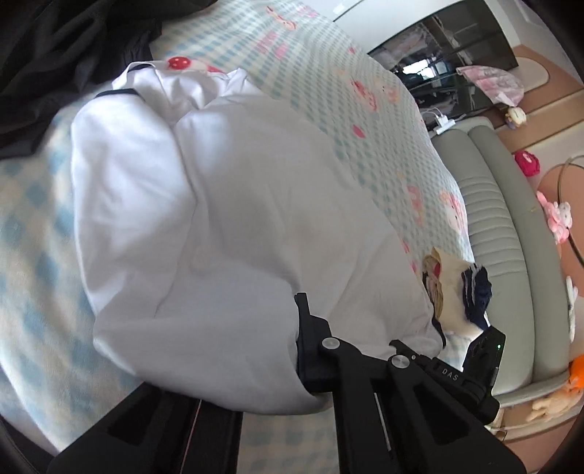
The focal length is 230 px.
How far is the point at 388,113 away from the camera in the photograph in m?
0.65

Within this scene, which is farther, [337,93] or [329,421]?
[337,93]

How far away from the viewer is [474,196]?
0.79m

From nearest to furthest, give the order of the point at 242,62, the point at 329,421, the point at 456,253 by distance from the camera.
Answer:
the point at 329,421 → the point at 242,62 → the point at 456,253

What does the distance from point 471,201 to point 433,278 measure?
75.1 centimetres

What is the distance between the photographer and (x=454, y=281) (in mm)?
375

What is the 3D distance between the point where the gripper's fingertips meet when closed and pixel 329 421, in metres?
0.14

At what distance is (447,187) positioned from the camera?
66.0 cm

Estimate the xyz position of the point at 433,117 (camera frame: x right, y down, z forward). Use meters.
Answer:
(0.959, -0.819, 1.075)

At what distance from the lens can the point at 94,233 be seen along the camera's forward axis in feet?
0.29

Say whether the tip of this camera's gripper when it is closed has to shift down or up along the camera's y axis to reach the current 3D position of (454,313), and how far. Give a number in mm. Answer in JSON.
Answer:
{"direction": "down", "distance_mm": 104}

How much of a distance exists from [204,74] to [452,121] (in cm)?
156.2

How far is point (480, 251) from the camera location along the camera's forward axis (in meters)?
0.68

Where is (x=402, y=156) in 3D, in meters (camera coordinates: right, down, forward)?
(0.344, -0.255, 0.571)

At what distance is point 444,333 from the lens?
1.154 ft

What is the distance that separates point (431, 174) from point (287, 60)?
59.9cm

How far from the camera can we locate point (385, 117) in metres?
0.62

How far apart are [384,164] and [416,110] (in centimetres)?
74.4

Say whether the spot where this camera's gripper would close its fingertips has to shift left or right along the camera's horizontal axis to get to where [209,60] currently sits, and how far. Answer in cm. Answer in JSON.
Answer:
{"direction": "left", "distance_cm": 9.6}

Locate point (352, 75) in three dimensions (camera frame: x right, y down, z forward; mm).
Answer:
(214, -549, 571)

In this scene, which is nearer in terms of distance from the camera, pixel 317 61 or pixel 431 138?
pixel 317 61

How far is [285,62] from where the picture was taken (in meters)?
0.32

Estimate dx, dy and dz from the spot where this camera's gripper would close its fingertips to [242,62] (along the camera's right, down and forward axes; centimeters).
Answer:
(-6.3, -28.8, 10.8)

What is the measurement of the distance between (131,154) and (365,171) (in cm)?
34.2

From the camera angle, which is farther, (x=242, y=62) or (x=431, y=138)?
(x=431, y=138)

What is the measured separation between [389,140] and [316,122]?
361 mm

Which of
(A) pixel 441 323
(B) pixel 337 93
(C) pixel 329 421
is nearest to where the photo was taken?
(C) pixel 329 421
